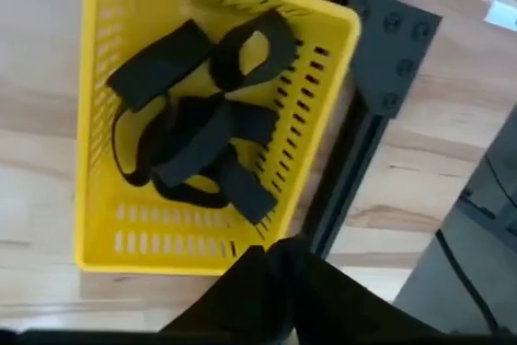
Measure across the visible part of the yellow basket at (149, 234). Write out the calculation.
Actual size ≈ 11.5 cm
Edges: (78, 131), (320, 139)
Size in pixels = √((320 − 78)² + (139 − 131)²) = 242 px
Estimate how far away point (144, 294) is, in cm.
28.8
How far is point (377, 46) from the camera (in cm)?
19.9
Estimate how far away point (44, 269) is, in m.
0.254
